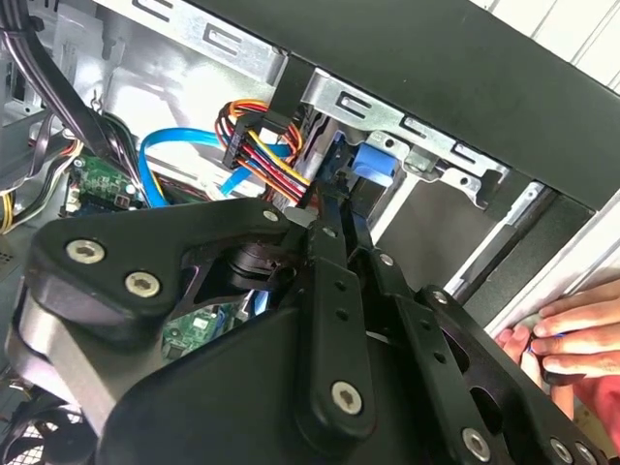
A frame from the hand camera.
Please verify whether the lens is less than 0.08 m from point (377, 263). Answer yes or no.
No.
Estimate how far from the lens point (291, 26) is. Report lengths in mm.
116 mm.
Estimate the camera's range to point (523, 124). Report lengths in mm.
130 mm.
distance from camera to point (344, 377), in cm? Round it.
7 cm.
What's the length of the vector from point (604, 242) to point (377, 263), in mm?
357 mm.
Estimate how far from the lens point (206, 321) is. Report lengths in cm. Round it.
39 cm.
